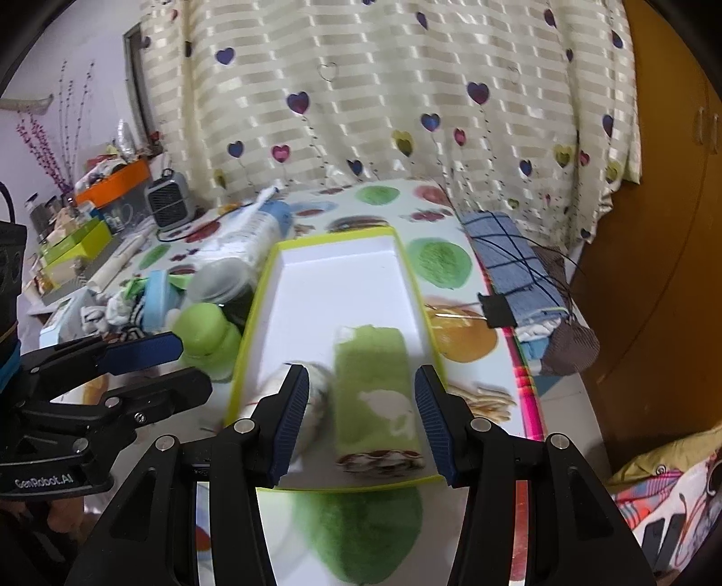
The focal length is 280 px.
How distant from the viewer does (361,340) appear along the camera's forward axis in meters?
0.200

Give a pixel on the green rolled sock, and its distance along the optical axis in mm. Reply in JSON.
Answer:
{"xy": [376, 383], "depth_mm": 175}

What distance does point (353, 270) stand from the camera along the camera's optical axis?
33.0cm

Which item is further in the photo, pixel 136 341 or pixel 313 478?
pixel 313 478

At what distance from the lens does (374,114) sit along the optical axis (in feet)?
1.861

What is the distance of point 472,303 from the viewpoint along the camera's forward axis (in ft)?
0.888

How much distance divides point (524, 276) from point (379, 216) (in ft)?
1.234

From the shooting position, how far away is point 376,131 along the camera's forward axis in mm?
600

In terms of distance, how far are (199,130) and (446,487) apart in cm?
86.9

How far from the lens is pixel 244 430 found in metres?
0.074

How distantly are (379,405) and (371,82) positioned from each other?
678 mm

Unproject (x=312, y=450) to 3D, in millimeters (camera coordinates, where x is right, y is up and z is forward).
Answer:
(-31, -101, 168)

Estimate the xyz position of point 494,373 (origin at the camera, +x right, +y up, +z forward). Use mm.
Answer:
(113, -59, 206)

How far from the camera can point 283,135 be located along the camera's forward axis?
604 mm

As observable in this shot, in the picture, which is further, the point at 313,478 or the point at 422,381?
the point at 313,478

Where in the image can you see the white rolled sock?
(315,388)

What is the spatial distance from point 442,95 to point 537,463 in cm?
71.1

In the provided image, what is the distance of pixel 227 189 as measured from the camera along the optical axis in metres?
0.677

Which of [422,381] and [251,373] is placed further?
[251,373]
